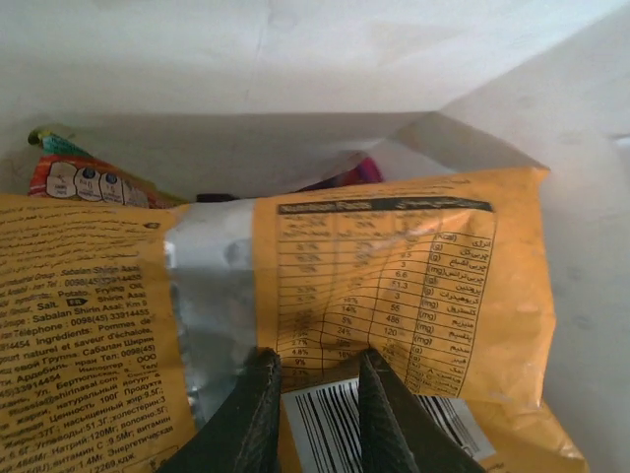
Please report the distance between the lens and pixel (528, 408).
About 0.099 metres from the camera.
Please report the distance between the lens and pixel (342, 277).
About 0.088 metres from the camera.
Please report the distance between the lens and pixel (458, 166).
About 0.126 metres from the camera.
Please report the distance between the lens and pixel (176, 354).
About 0.085 metres from the camera.
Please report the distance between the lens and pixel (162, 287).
About 0.083 metres from the camera.
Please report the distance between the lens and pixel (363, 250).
About 0.085 metres from the camera.
